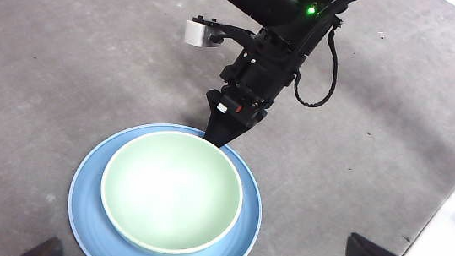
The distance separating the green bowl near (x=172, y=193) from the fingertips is 11.8 in.
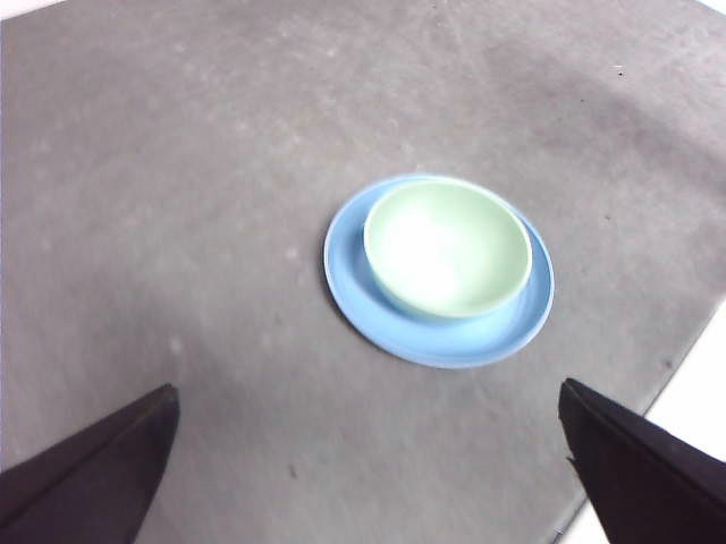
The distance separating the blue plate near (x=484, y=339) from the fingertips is 12.6 in.
